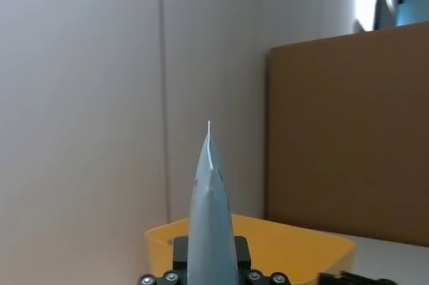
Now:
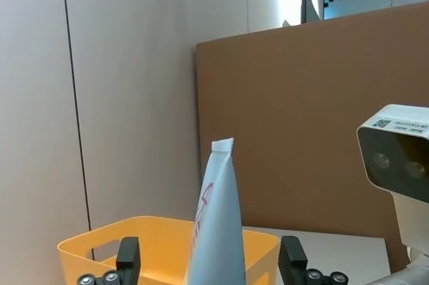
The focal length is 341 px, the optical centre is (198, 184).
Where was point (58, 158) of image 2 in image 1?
[148, 154]
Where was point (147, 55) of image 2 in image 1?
[226, 59]
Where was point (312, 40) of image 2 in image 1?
[393, 45]
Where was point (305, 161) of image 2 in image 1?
[378, 167]
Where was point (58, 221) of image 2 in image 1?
[144, 211]
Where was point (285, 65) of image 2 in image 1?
[362, 70]
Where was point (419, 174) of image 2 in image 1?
out of view
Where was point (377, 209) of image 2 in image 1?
out of view
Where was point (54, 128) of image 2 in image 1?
[146, 127]
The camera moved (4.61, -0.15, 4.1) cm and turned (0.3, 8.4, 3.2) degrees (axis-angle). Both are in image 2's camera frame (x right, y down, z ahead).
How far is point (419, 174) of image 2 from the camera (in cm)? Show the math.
In image 1: out of view, so can't triangulate
Depth by eye ≈ 16.1 cm
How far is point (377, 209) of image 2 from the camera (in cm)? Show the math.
In image 1: out of view, so can't triangulate
Depth by eye ≈ 78.1 cm
